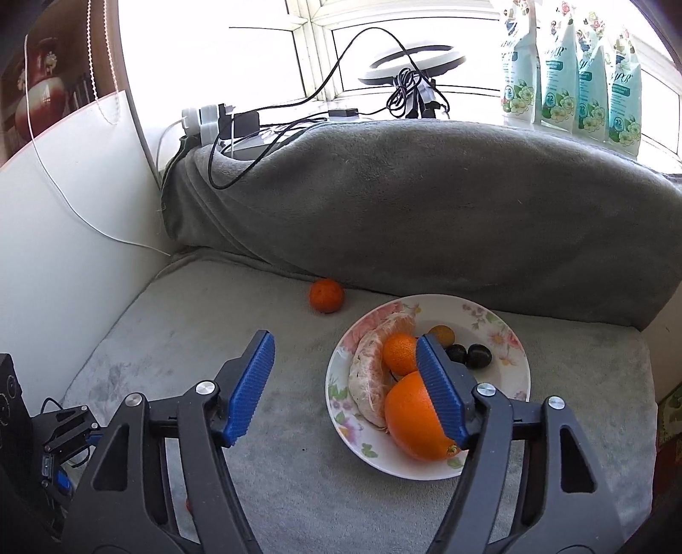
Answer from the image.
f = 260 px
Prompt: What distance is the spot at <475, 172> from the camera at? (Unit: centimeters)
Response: 18.3 centimeters

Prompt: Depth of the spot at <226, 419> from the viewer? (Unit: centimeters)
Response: 6.5 centimeters

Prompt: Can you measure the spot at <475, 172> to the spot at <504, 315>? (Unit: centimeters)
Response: 17.0 centimeters

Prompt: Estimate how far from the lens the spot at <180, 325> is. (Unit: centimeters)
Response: 33.0 centimeters

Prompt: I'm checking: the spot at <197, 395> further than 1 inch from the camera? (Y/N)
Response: Y

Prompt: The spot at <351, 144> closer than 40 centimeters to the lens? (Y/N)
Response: Y

